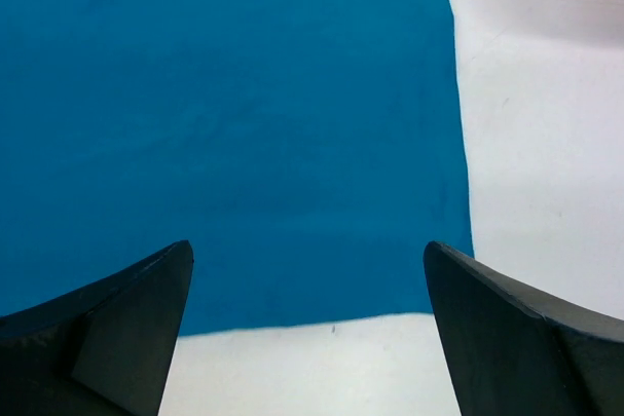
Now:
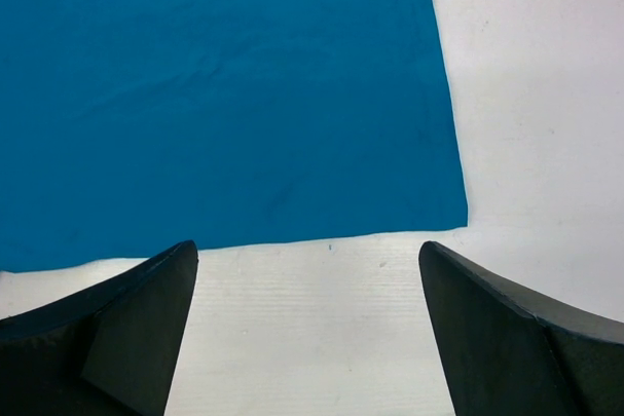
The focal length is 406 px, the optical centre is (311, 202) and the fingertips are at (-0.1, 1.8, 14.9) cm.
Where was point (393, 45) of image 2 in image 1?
[411, 116]
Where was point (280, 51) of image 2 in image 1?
[286, 117]
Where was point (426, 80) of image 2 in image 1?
[443, 155]
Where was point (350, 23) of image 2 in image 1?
[366, 89]
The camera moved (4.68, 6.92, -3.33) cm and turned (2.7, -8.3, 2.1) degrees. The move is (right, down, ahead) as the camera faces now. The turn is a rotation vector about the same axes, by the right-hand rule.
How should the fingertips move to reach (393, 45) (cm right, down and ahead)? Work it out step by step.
Same point in image 1: (411, 116)
Lens distortion: small
Corrected for the turn = (411, 116) rotated by (-2.7, 8.3, -2.1) degrees = (472, 127)
Disparity in y = 127 − 45 = 82 px
Pixels from centre = 127 − 202 = -75 px
Depth = (focal length × move down − pixels from centre × move ahead) / disparity = (406 × 6.92 − (-75) × (-3.33)) / 82 = (2809.52 − 249.75) / 82 = 2559.77 / 82 = 31.2 cm
Right of the camera = (x − centre x) × depth / focal length = (393 − 311) × 31.2 / 406 = 6.3 cm
Down from the camera = (y − centre y) × depth / focal length = (45 − 202) × 31.2 / 406 = -12.1 cm
From the fingertips = (right, down, depth) − fingertips = (6.3, -12.1, 31.2) − (-0.1, 1.8, 14.9) = (6.4, -13.9, 16.3) cm
If I closed now, would that point be between the fingertips? no
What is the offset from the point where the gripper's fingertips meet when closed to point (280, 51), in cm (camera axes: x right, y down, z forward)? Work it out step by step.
Same point in image 1: (286, 117)
Lens distortion: small
Corrected for the turn = (286, 117) rotated by (-2.7, 8.3, -2.1) degrees = (342, 137)
Disparity in y = 137 − 51 = 86 px
Pixels from centre = 137 − 202 = -65 px
Depth = (focal length × move down − pixels from centre × move ahead) / disparity = (406 × 6.92 − (-65) × (-3.33)) / 86 = (2809.52 − 216.45) / 86 = 2593.07 / 86 = 30.2 cm
Right of the camera = (x − centre x) × depth / focal length = (280 − 311) × 30.2 / 406 = -2.3 cm
Down from the camera = (y − centre y) × depth / focal length = (51 − 202) × 30.2 / 406 = -11.2 cm
From the fingertips = (right, down, depth) − fingertips = (-2.3, -11.2, 30.2) − (-0.1, 1.8, 14.9) = (-2.2, -13.0, 15.3) cm
If I closed now, would that point be between the fingertips? no
